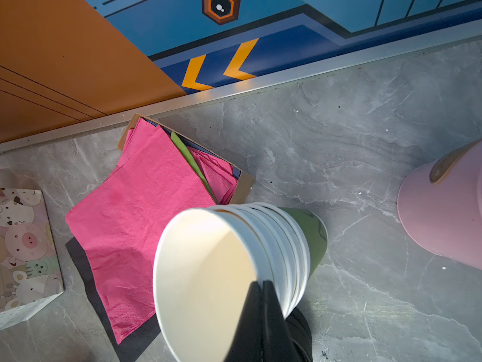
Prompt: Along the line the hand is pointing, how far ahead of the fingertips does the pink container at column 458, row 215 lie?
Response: I'd say 2.2 inches.

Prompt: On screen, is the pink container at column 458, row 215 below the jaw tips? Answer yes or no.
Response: No.

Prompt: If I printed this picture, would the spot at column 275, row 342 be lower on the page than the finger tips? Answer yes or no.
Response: Yes.

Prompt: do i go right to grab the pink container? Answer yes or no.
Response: yes

